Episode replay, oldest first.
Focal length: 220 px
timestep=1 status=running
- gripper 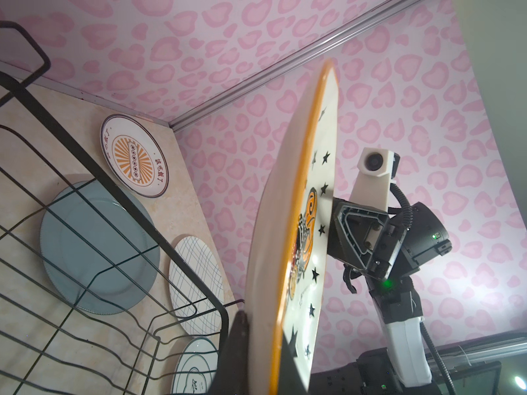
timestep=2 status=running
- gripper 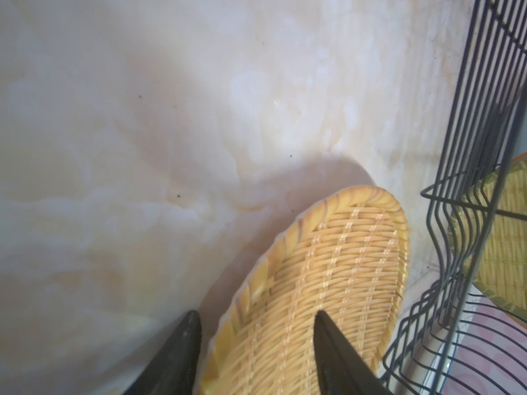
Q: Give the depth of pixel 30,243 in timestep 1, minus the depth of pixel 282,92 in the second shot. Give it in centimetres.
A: 18.6 cm
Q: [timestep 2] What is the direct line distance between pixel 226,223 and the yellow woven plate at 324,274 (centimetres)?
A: 6.1 cm
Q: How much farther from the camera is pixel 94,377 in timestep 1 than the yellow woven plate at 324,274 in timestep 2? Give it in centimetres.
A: 18.5 cm
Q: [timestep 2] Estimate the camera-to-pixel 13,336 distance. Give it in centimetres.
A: 6.1 cm
